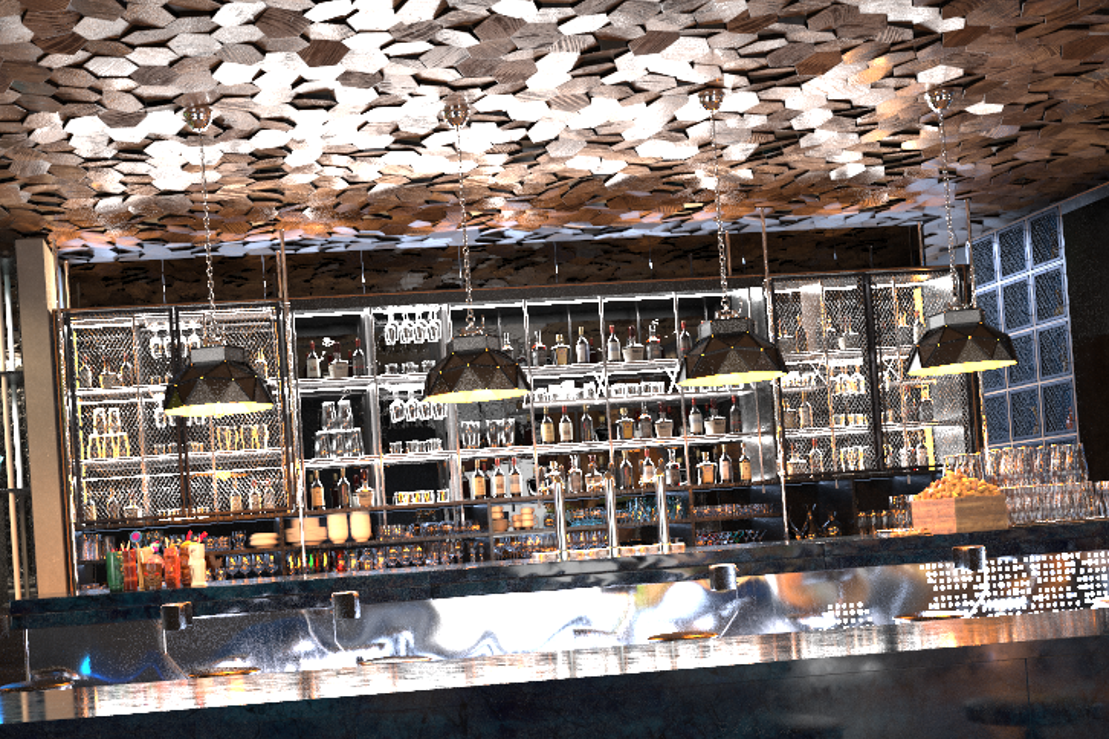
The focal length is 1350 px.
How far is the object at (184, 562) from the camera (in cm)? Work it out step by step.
Edge pixels: (188, 533), (189, 586)
True span ~ 27.0 cm
Span in the image = sqrt((189 - 188)**2 + (586 - 533)**2) = 53 px
Distance from the camera = focal length * true span / span in the image = 1350 * 27.0 / 53 = 687.7 cm
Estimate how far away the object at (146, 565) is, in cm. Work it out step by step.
Edge pixels: (141, 533), (146, 590)
True span ~ 29.2 cm
Span in the image = sqrt((146 - 141)**2 + (590 - 533)**2) = 57 px
Distance from the camera = focal length * true span / span in the image = 1350 * 29.2 / 57 = 691.6 cm
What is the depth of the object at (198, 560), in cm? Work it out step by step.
Edge pixels: (194, 538), (199, 586)
True span ~ 24.1 cm
Span in the image = sqrt((199 - 194)**2 + (586 - 538)**2) = 48 px
Distance from the camera = focal length * true span / span in the image = 1350 * 24.1 / 48 = 677.8 cm
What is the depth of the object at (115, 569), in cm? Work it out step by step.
Edge pixels: (113, 548), (115, 592)
True span ~ 21.6 cm
Span in the image = sqrt((115 - 113)**2 + (592 - 548)**2) = 44 px
Distance from the camera = focal length * true span / span in the image = 1350 * 21.6 / 44 = 662.7 cm
